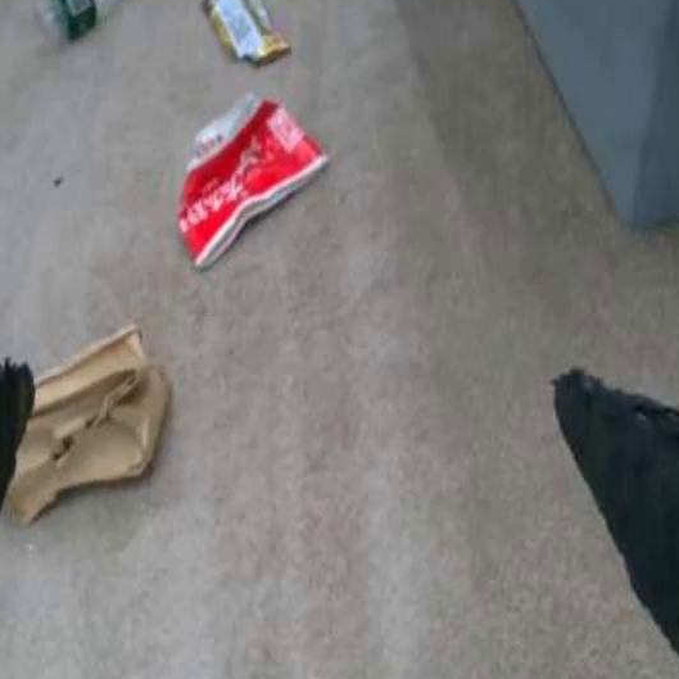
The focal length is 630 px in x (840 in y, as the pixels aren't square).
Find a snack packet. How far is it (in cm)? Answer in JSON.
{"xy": [239, 14], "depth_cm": 86.6}
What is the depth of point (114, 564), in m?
0.484
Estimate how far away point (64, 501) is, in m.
0.528
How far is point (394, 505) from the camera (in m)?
0.447
